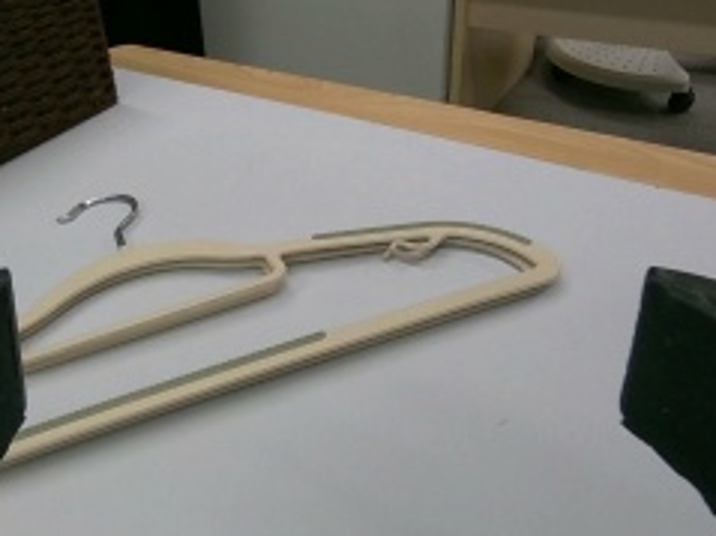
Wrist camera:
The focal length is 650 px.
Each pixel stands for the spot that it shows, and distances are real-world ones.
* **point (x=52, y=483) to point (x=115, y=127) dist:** 34.6 cm
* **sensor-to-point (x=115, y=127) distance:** 52.2 cm
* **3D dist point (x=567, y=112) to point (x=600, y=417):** 168.1 cm
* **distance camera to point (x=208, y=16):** 173.9 cm
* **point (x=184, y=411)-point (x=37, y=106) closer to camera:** point (x=184, y=411)
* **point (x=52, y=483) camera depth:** 25.7 cm
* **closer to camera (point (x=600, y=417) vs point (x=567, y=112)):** point (x=600, y=417)
